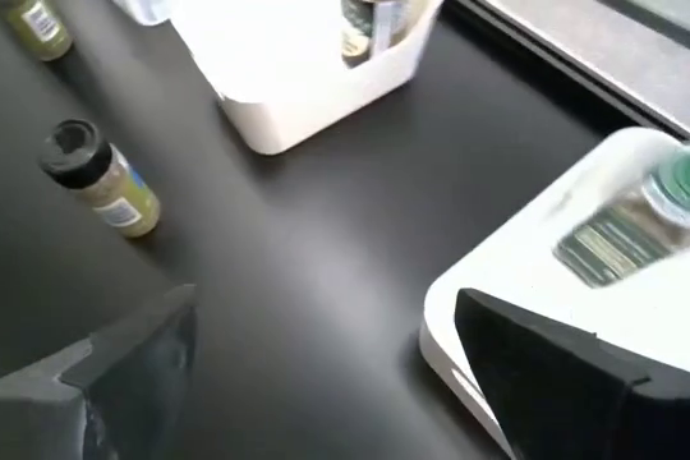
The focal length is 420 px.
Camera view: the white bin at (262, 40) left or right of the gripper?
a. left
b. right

a

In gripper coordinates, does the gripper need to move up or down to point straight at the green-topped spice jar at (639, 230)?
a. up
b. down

b

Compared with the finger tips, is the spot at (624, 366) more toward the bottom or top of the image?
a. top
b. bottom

b

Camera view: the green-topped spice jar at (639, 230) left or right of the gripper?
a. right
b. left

a

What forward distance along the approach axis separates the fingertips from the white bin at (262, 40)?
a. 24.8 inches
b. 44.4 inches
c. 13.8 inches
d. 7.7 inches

c

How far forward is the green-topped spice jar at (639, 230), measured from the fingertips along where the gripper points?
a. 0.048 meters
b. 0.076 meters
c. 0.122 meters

c

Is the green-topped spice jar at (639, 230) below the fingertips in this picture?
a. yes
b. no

b

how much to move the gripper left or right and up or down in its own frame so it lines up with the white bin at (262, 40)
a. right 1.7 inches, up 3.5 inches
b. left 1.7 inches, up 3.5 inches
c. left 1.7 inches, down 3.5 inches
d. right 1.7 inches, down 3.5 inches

b

